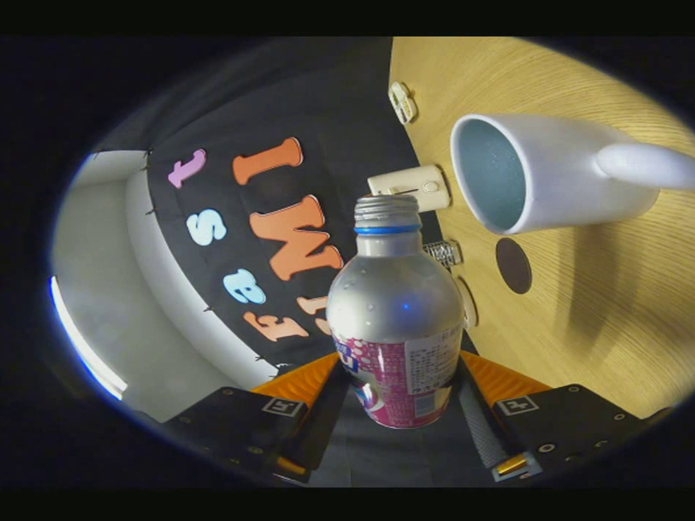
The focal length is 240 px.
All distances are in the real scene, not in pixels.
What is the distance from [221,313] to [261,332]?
0.273 meters

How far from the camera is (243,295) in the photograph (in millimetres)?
1163

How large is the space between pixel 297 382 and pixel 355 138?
83.9 centimetres

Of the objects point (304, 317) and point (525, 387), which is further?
point (304, 317)

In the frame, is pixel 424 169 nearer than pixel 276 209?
Yes

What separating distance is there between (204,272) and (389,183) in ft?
3.476

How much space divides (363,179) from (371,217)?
793mm

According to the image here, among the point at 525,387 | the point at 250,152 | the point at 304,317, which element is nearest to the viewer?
the point at 525,387

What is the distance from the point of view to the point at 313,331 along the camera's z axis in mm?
1277

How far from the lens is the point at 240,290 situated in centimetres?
114.7

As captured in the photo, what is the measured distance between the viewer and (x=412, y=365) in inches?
3.74

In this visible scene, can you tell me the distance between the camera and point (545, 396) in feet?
0.184

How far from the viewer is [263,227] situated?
0.954 m

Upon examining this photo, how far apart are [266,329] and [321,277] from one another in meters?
0.555

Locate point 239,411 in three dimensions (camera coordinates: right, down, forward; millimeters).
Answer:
(-48, 67, 71)

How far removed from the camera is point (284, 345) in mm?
1366

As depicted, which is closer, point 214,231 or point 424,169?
point 424,169

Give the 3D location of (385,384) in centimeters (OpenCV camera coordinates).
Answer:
(1.6, 6.9, 10.2)

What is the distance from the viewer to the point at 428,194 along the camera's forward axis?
19.13 inches

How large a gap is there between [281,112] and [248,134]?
0.515 ft

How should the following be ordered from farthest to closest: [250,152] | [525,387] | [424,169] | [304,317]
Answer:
[304,317]
[250,152]
[424,169]
[525,387]

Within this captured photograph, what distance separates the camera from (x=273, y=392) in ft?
0.319

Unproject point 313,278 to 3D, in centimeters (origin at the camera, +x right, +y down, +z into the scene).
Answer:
(-15.6, 9.4, 108.6)
